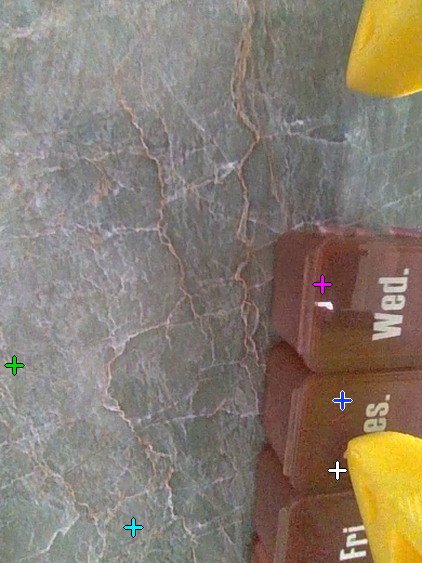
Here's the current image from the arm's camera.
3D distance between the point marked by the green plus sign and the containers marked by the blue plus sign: 7.3 cm
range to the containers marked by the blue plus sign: 9.1 cm
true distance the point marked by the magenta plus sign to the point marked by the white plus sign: 4.3 cm
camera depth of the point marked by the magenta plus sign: 8.4 cm
